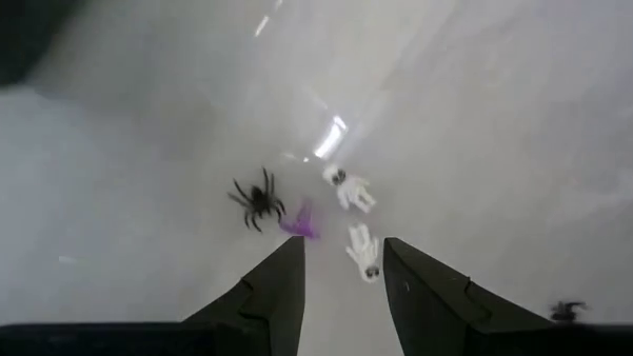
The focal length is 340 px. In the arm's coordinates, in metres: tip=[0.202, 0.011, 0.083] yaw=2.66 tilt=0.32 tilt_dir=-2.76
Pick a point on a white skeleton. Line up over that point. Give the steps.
White skeleton: pixel (352, 194)
Going straight down, the gripper lands at: (300, 209)
Error right in the picture ≈ 0.028 m
Error up in the picture ≈ 0.008 m
Picture right, in the arm's axes = (cos(yaw), sin(yaw)) = (cos(2.66), sin(2.66)) = (-0.886, 0.463)
Picture up, in the arm's axes = (-sin(yaw), cos(yaw)) = (-0.463, -0.886)
Move = error right × picture right + error up × picture up = 0.028 × (-0.886, 0.463) + 0.008 × (-0.463, -0.886) = (-0.029, 0.006) m
New position = tip + move = (0.202, 0.011) + (-0.029, 0.006) = (0.173, 0.017) m
Distance to move = √((-0.029)² + 0.006²) = 0.030 m
Lined up before moving (within 0.02 m)? 0.030 ≥ 0.02, so no
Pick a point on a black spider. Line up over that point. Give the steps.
Black spider: pixel (263, 201)
Going straight down, the gripper lands at: (300, 209)
Error right in the picture ≈ -0.021 m
Error up in the picture ≈ 0.005 m
Picture right, in the arm's axes = (cos(yaw), sin(yaw)) = (cos(2.66), sin(2.66)) = (-0.886, 0.463)
Picture up, in the arm's axes = (-sin(yaw), cos(yaw)) = (-0.463, -0.886)
Move = error right × picture right + error up × picture up = -0.021 × (-0.886, 0.463) + 0.005 × (-0.463, -0.886) = (0.016, -0.014) m
New position = tip + move = (0.202, 0.011) + (0.016, -0.014) = (0.218, -0.003) m
Distance to move = √(0.016² + (-0.014)²) = 0.021 m
Lined up before moving (within 0.02 m)? 0.021 ≥ 0.02, so no
